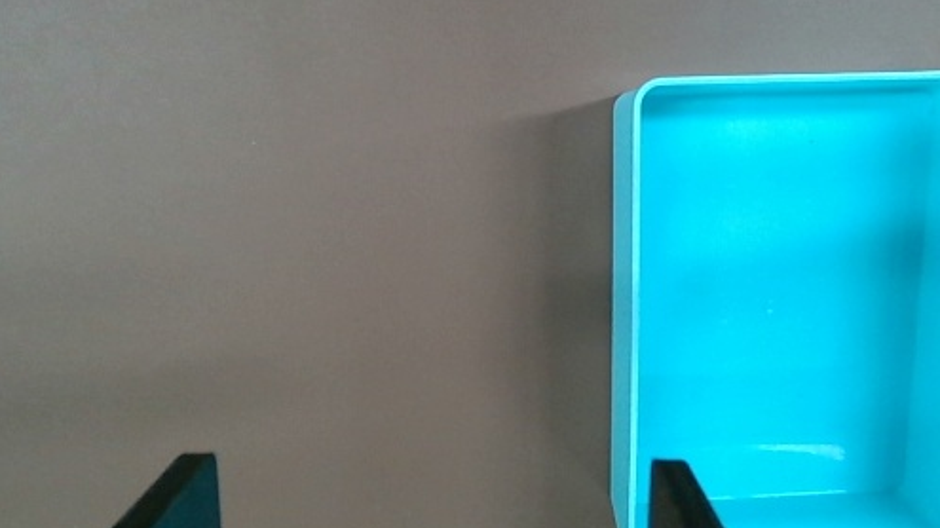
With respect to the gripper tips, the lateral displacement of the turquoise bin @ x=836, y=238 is 25.5 cm right.
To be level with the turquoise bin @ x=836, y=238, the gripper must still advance 34.3 cm.
